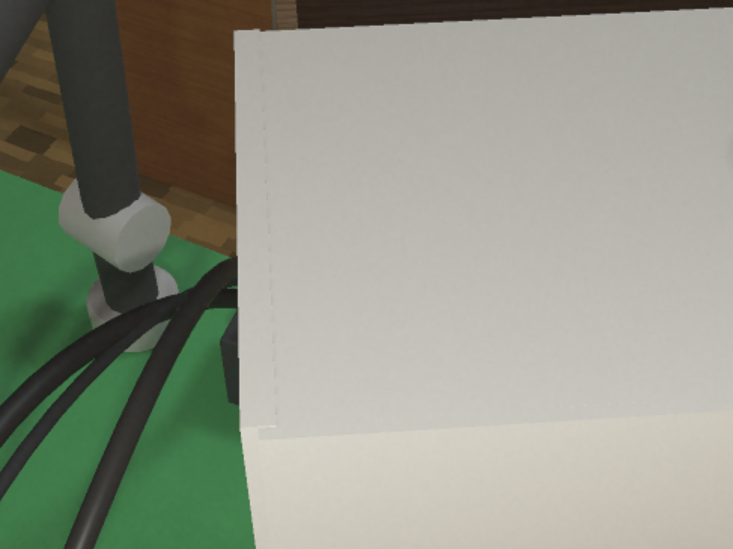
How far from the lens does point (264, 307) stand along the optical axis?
0.272m

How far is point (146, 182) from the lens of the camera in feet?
7.801

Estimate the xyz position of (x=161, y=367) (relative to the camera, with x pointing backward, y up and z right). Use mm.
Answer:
(-487, -44, -96)

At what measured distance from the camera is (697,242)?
29.1 cm

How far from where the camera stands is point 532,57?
34.6cm

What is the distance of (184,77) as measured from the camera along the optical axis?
6.891 feet

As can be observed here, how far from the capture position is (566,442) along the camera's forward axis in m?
0.258

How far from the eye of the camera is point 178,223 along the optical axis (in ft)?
7.520

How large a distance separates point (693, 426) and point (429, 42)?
0.521 feet

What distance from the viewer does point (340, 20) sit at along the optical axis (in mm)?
488

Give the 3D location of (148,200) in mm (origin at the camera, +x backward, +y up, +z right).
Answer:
(-806, 57, -169)

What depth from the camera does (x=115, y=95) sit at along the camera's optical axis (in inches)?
28.49

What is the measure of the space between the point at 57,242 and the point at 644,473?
79.9cm

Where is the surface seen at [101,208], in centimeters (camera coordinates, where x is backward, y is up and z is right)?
(-78.6, 5.0, -20.1)
